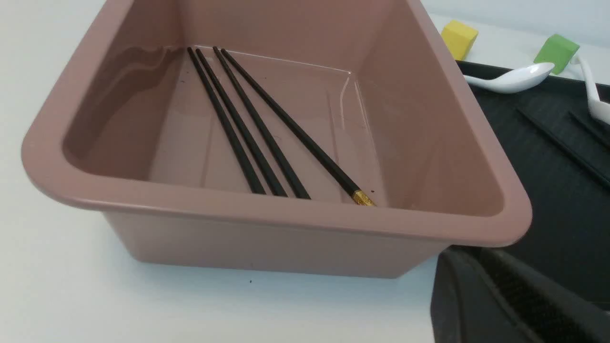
Estimate how far pixel <96, 167> lies from pixel <389, 261> in the physical scene. Use cm. Tell me briefly.
Answer:
Just about 16 cm.
camera to pixel <59, 317> distance pls
Use cm. Tell me briefly.
Answer:
It's roughly 21 cm from the lens.
depth from camera for pixel <302, 234>
Use cm. Tell me briefly.
Answer:
I'd say 20 cm.
Between pixel <320, 174> and pixel <59, 317>, what's the distance in cm? Tell me briefly.
Answer:
19 cm
Tell me if pixel <96, 167> is nearer to the camera than 10 cm. Write 1 for yes and 0 for no.
Answer:
0
Would you say pixel <227, 122> sits under 20 cm away from the camera? Write 1 for yes and 0 for no.
Answer:
0
Distance of pixel <227, 314> from the lens in cm? Tell me briefly.
Answer:
23 cm, roughly.
Give an estimate of the distance between pixel <227, 314> and pixel <227, 122>. Use cm. Tell me briefly.
Answer:
Estimated: 16 cm.
